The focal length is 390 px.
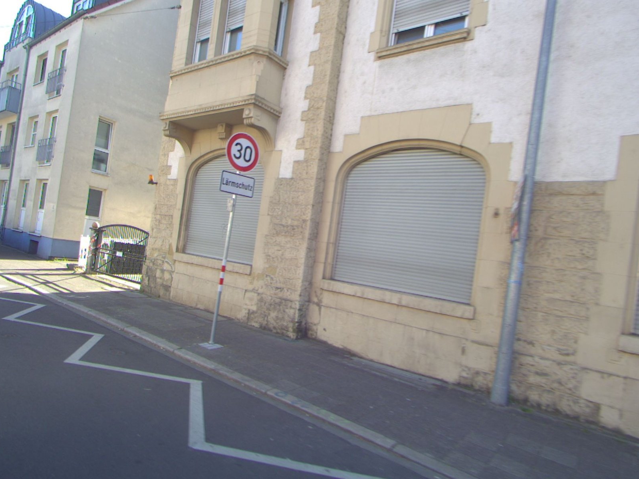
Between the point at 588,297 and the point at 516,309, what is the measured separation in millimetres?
823

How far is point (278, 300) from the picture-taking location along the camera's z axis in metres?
7.37

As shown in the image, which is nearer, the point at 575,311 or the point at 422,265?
the point at 575,311

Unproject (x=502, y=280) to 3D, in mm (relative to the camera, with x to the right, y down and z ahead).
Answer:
(2503, 545, 5479)

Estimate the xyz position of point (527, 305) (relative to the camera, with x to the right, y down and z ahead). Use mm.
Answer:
(2747, 836, 5285)

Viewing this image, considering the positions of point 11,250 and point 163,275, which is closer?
point 163,275

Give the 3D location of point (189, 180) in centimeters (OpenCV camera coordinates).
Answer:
(-321, -139, 961)

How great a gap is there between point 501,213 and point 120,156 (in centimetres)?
1551

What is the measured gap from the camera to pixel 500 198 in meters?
5.63

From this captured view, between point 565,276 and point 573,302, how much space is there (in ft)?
1.05

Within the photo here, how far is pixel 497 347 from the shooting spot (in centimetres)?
541

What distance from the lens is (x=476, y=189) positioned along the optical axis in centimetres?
605

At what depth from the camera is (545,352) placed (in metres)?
5.08

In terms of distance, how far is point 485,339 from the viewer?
5536 millimetres

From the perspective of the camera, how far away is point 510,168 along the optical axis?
5606mm

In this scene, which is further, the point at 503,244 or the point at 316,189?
the point at 316,189

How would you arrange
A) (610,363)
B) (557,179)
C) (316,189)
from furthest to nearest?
(316,189) > (557,179) > (610,363)

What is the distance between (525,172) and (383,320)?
9.55 feet

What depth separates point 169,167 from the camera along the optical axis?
1004cm

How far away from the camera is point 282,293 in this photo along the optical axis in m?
7.36

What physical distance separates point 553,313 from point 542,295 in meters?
0.25

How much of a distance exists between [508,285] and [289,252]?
12.2ft

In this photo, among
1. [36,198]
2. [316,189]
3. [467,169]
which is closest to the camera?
[467,169]
